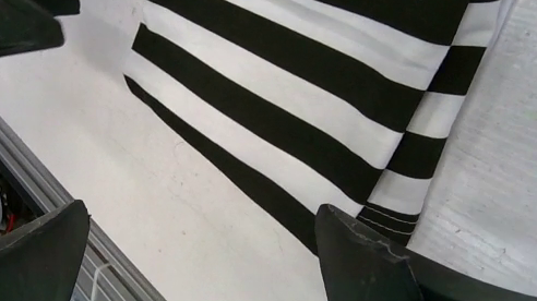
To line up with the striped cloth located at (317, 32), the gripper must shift right.
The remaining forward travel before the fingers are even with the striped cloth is 11 cm.
